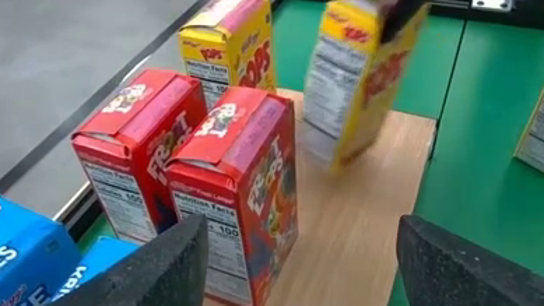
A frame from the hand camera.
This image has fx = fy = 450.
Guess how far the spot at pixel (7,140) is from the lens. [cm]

Maybe 191.8 centimeters.

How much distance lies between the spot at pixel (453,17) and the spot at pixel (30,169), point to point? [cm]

roughly 168.4 centimeters

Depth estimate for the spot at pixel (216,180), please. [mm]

Around 211 millimeters.

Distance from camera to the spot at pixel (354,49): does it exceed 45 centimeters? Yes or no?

no

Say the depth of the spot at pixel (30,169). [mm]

I'd say 1777 millimeters.

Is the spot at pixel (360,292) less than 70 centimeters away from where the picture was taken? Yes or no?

yes

